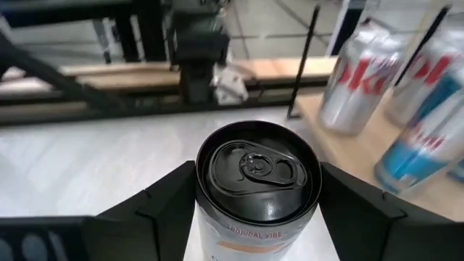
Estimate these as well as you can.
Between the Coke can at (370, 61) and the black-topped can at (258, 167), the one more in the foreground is the black-topped can.
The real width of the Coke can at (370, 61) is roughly 6 cm.
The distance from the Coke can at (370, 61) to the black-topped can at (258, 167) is 21 cm.
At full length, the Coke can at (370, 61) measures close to 13 cm.
